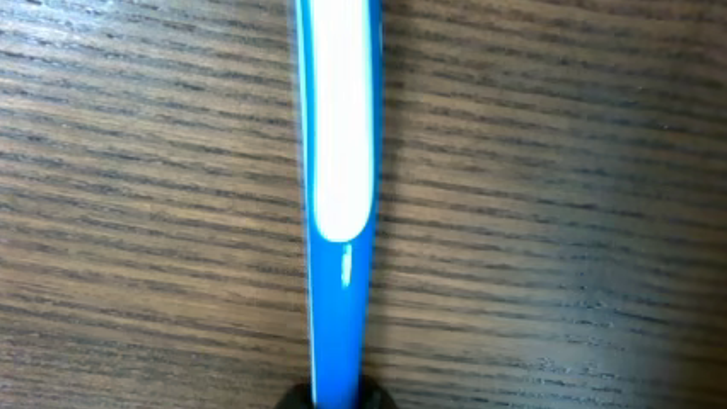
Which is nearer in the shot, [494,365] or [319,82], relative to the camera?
[319,82]

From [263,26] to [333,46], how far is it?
13 millimetres

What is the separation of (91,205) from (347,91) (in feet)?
0.145

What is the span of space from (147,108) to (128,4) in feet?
0.046

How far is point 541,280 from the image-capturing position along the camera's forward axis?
9.0 cm

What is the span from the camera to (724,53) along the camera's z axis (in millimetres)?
78

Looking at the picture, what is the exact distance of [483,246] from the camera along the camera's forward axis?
0.087m

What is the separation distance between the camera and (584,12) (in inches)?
2.99

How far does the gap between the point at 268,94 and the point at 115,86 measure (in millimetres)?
22

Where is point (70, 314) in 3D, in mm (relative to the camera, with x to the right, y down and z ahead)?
(-49, 18, 89)

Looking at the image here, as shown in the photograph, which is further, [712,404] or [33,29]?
[712,404]

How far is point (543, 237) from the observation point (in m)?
0.087

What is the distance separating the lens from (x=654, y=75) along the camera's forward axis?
79mm

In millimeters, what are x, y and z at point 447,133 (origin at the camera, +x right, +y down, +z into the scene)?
(12, -10, 81)

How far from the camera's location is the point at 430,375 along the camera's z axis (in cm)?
9.6

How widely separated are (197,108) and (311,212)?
2.2 cm

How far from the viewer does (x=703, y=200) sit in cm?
8.6

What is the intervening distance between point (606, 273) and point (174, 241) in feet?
0.225

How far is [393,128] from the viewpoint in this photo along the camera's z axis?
0.264ft

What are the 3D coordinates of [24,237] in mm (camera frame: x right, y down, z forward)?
(-53, 5, 84)
